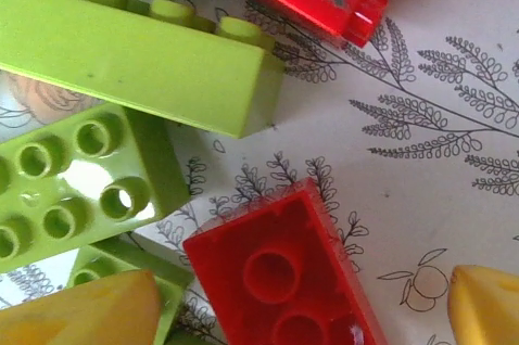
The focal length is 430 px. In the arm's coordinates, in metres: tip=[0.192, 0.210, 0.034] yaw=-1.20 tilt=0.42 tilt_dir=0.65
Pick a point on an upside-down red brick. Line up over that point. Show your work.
Upside-down red brick: at (285, 303)
Going straight down, the gripper lands at: (306, 278)
Offset right in the image ≈ -0.005 m
Offset up in the image ≈ -0.007 m
Image right, in the arm's axes = (cos(yaw), sin(yaw)) = (cos(-1.20), sin(-1.20)) = (0.362, -0.932)
Image up, in the arm's axes = (-sin(yaw), cos(yaw)) = (0.932, 0.362)
Move = offset right * image right + offset up * image up = -0.005 * (0.362, -0.932) + (-0.007) * (0.932, 0.362) = (-0.008, 0.002) m
Target = tip + move = (0.192, 0.210) + (-0.008, 0.002) = (0.184, 0.212) m
Length of the move = sqrt((-0.008)^2 + 0.002^2) = 0.008 m
Lined up to begin with (within 0.02 m)? 0.008 < 0.02, so yes
